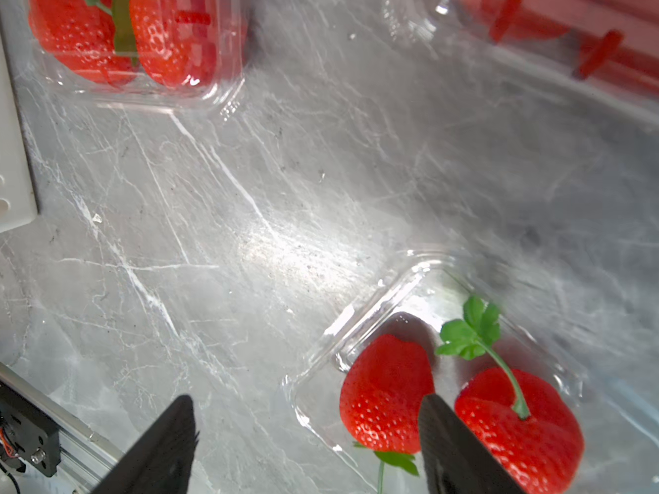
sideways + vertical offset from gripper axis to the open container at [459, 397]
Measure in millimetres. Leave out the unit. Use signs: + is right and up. (58, -27)
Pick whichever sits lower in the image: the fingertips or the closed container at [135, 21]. the fingertips
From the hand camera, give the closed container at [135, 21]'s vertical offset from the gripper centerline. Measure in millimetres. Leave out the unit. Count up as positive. 95
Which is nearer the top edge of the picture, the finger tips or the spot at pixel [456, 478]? the finger tips
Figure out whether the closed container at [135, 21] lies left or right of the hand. left
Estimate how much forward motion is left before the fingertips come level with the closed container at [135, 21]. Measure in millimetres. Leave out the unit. 70
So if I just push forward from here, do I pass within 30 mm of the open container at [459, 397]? no
